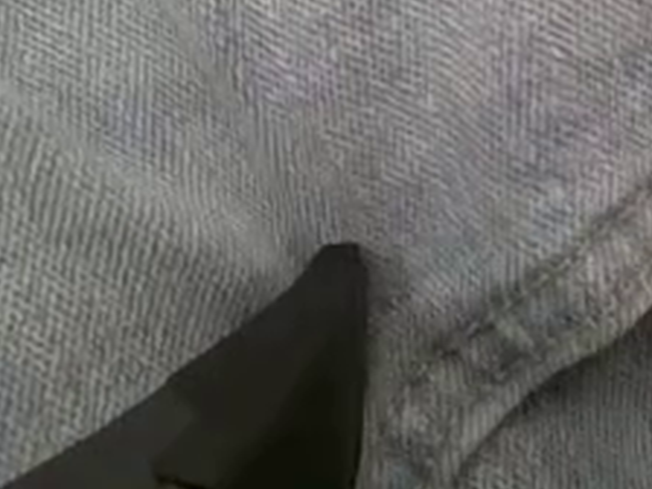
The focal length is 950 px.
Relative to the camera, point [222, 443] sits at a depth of 68 mm.
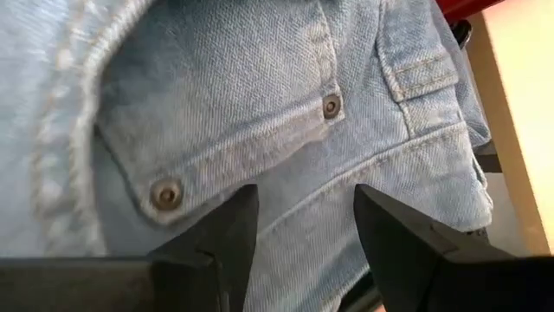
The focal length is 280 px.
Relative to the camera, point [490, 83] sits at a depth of 348 mm.
